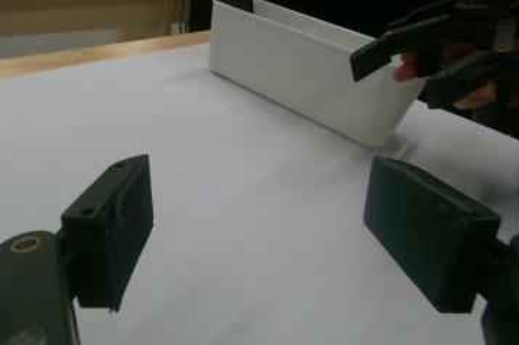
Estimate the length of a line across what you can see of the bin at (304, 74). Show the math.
Real span: about 26.0 cm
Opposite edges: (213, 16), (406, 110)
Span in the image = sqrt((406 - 213)^2 + (110 - 16)^2) = 215 px
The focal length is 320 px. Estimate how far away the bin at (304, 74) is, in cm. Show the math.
Distance = focal length * real span / span in the image = 320 * 26.0 / 215 = 38.7 cm
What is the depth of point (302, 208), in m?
0.265
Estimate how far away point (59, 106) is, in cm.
32.1
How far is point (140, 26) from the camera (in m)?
1.698
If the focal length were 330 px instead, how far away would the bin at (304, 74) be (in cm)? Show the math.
Distance = focal length * real span / span in the image = 330 * 26.0 / 215 = 39.9 cm
